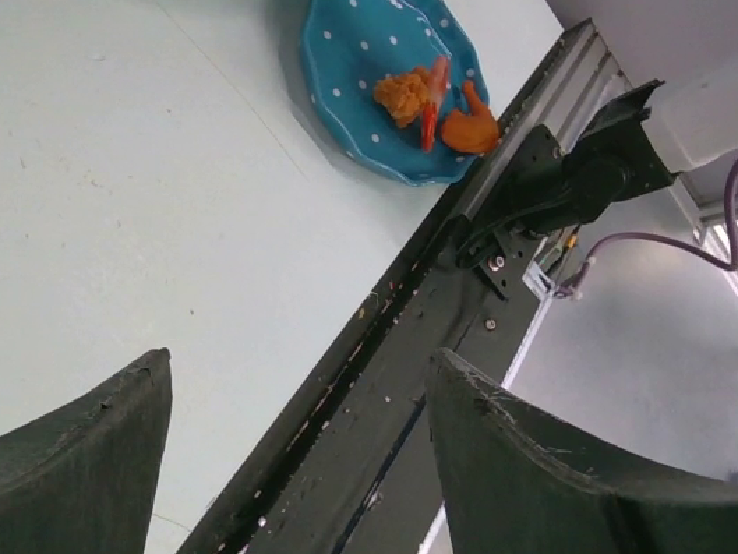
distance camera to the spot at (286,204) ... 17.0 in.
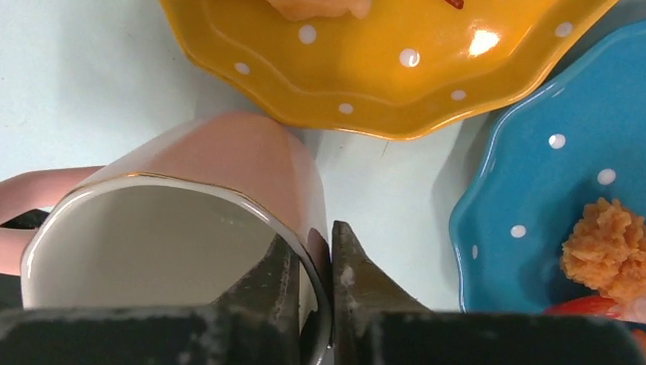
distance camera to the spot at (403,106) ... 7.3 in.
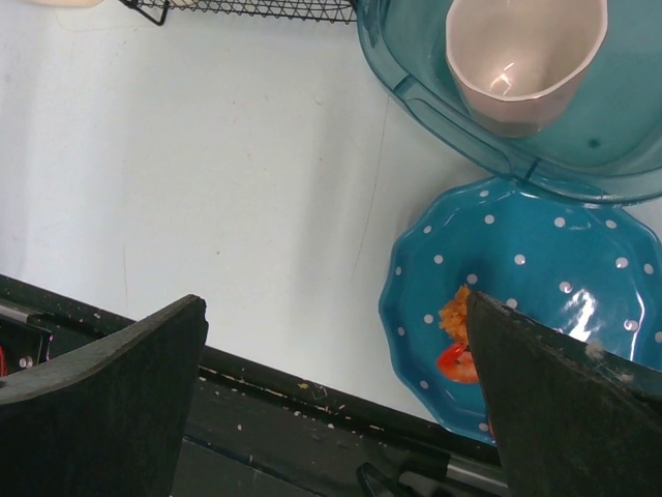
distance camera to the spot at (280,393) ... 15.9 in.
